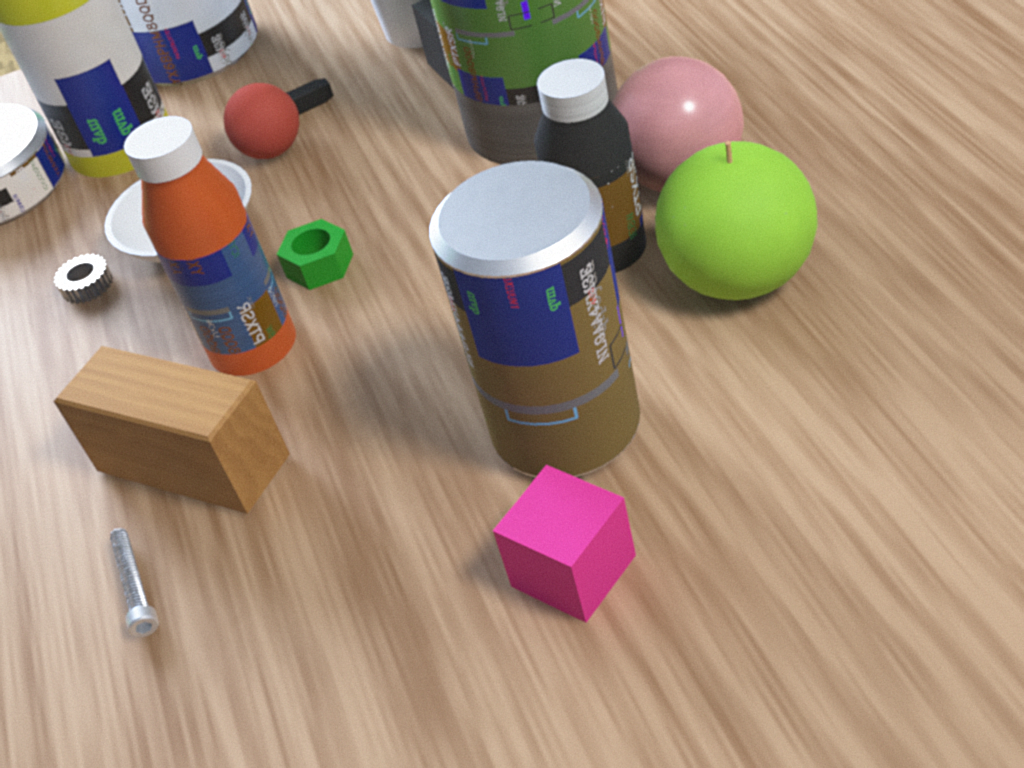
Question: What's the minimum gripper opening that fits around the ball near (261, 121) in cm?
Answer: 4 cm

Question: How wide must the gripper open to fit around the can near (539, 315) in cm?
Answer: It measures about 6 cm.

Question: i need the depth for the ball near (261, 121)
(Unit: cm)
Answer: 75 cm from the camera.

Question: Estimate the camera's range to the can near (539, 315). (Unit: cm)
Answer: It's 50 cm away.

